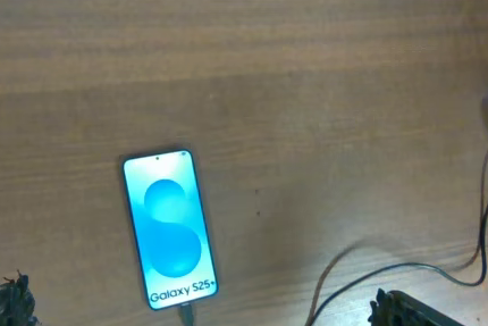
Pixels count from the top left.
- I'm wondering whether the phone near <160, 177> is less wide than 4.6cm.
- No
- Along the viewing direction, how far away is the phone near <160, 177>?
- About 38.5cm
- how long is the thing, the phone near <160, 177>
- About 15.7cm
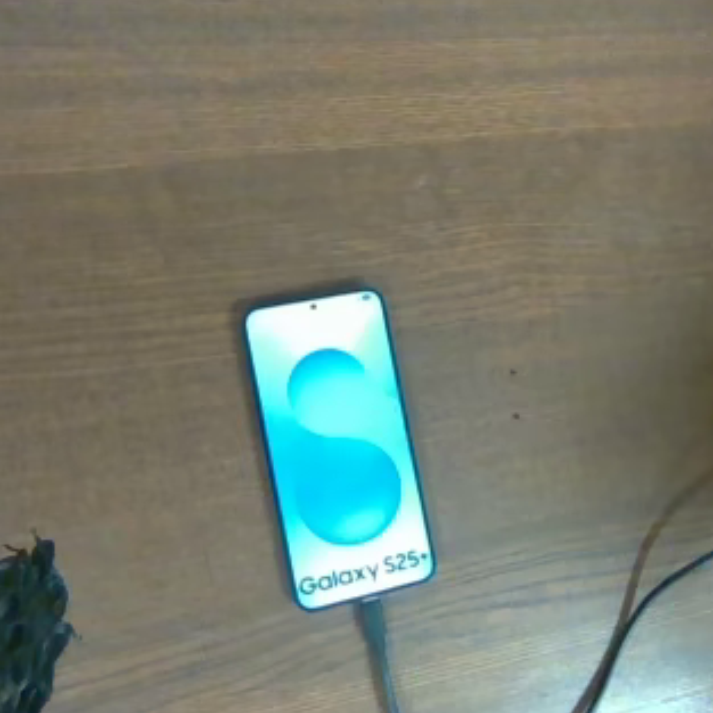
- Along the viewing direction, how far away is the phone near <320, 342>?
- About 38.5cm
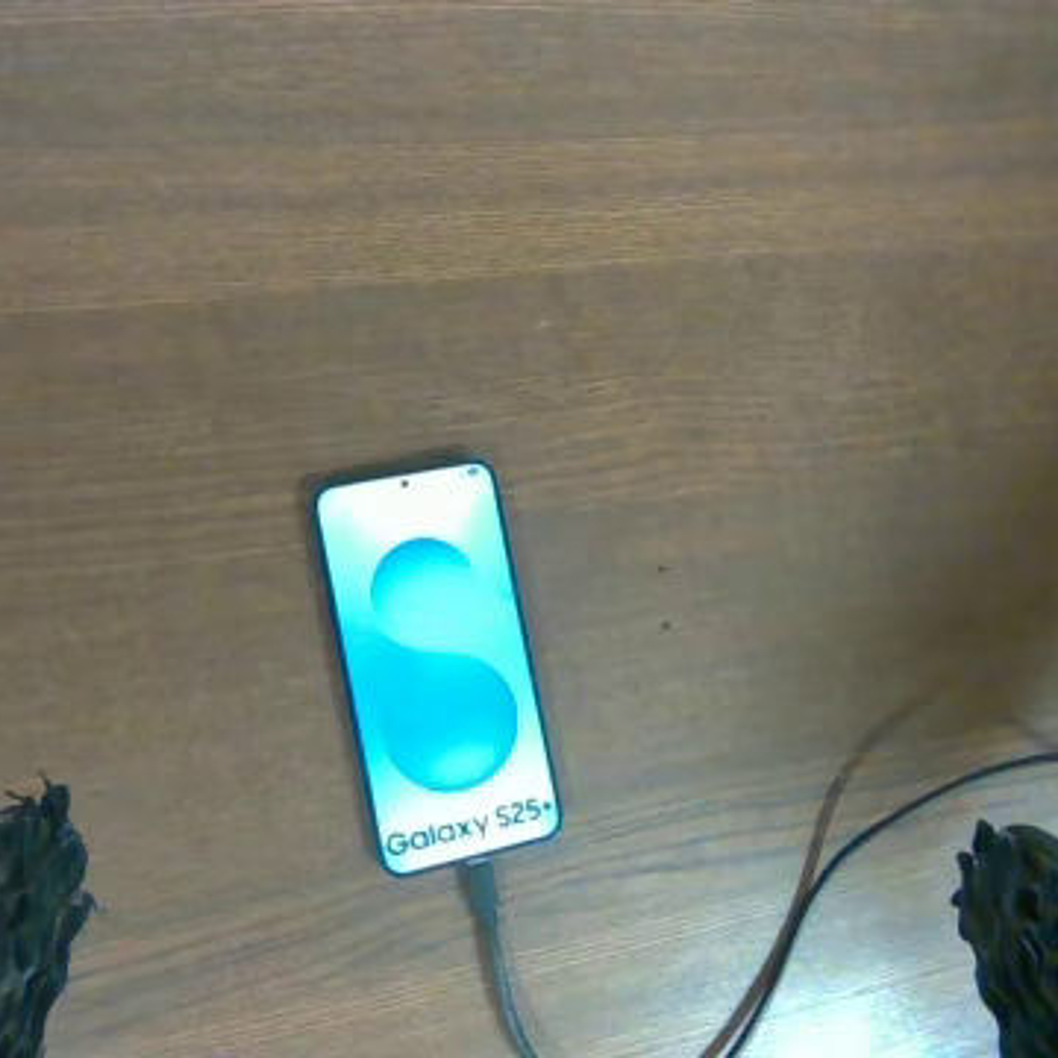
- Along the viewing direction, how far away is the phone near <412, 527>?
- About 38.5cm
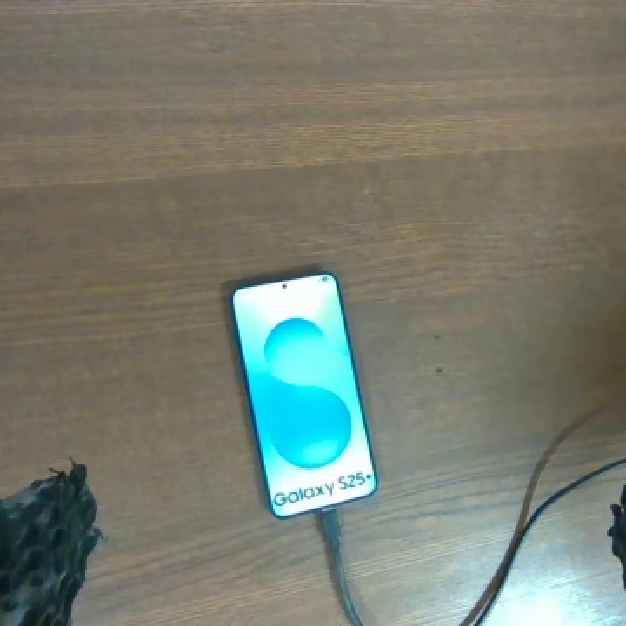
- Along the viewing direction, how far away is the phone near <289, 319>?
- About 38.5cm
